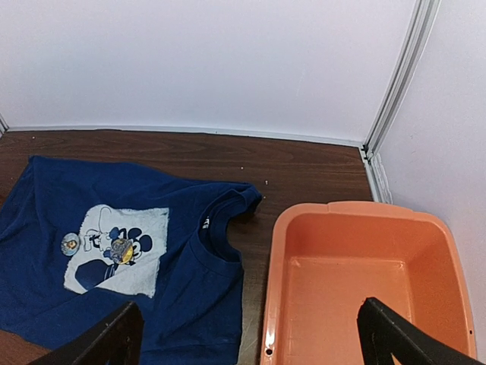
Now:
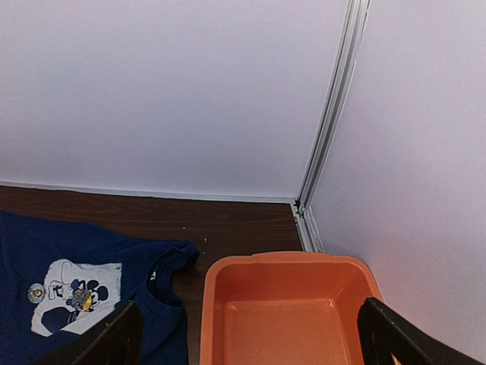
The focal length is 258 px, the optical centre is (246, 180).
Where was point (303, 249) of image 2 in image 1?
[375, 200]
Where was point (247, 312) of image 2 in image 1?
[312, 270]
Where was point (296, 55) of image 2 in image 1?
out of view
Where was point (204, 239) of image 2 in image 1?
[265, 182]
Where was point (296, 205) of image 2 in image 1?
[364, 150]
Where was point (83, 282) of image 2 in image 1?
[123, 230]
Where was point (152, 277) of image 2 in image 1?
[205, 225]
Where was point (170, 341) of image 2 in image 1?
[223, 302]
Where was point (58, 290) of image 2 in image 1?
[94, 240]
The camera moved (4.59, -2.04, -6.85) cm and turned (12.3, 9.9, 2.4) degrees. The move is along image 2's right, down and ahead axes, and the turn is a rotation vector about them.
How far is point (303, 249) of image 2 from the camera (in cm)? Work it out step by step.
Match in image 1: (375, 200)
Lens distortion: too large to triangulate
Depth ≈ 56.3 cm
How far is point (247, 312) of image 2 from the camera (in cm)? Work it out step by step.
Match in image 1: (312, 270)
Lens distortion: too large to triangulate
Depth ≈ 42.1 cm
